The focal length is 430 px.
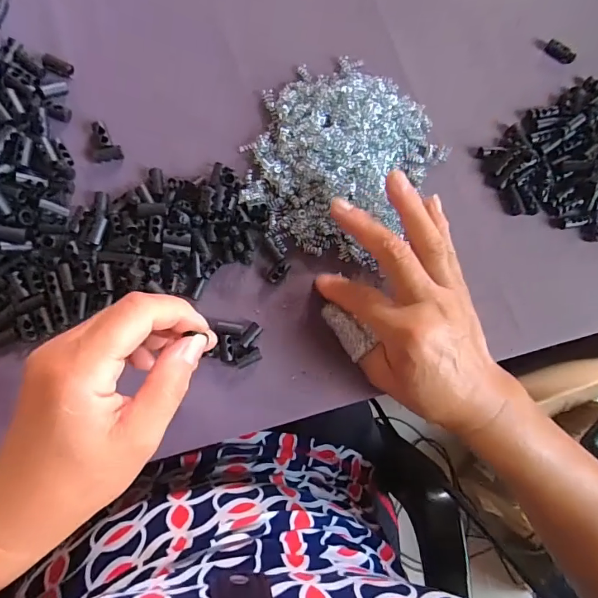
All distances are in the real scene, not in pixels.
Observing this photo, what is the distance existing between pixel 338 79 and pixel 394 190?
0.374 feet

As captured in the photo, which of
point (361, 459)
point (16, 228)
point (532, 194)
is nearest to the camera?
point (16, 228)

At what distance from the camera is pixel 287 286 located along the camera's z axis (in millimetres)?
309

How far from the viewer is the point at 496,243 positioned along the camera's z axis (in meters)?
0.34

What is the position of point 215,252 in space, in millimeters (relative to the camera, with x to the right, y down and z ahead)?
(-58, -32, 302)

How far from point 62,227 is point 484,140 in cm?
31.9

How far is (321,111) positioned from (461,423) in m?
0.23

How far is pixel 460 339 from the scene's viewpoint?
26.7 cm

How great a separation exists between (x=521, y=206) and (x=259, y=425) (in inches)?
10.33

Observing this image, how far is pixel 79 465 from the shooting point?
186 mm

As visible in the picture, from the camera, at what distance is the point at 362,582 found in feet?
0.77

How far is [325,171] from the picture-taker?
0.978 feet

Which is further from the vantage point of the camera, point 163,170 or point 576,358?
point 576,358

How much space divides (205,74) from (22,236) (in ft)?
0.56

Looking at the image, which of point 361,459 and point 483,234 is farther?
point 361,459

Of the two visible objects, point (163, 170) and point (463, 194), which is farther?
point (463, 194)

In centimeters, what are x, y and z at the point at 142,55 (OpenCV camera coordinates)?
(-11.4, -17.8, 31.6)

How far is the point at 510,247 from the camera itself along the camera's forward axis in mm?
343

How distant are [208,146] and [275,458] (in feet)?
0.86

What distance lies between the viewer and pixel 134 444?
0.659 feet

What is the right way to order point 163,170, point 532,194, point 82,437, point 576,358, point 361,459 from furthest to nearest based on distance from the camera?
1. point 576,358
2. point 361,459
3. point 532,194
4. point 163,170
5. point 82,437

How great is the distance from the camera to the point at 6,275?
276 millimetres

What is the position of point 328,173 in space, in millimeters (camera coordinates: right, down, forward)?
(21, -86, 298)
